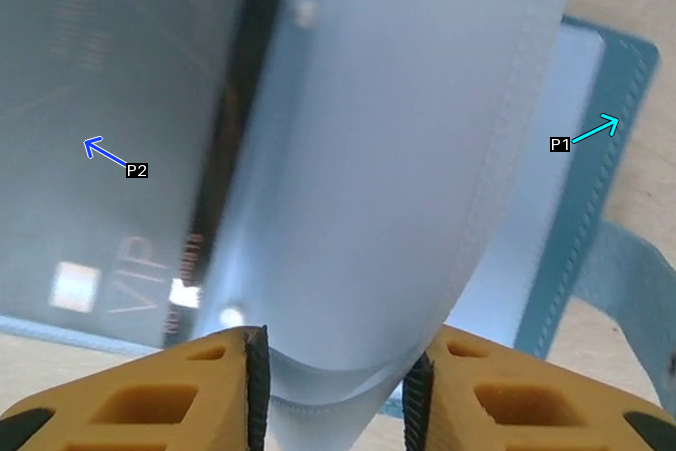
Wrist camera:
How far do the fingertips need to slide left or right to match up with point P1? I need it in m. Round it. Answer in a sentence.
The TCP must translate sideways to align with point P1, by 0.06 m right.
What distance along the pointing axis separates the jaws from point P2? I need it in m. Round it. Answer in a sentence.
The gripper's remaining advance to be level with point P2 is 0.03 m.
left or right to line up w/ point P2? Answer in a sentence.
Relative to the end effector, point P2 falls on the left.
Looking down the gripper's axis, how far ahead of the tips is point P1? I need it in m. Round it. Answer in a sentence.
Along the tool axis, point P1 sits beyond the tool tip by 0.05 m.
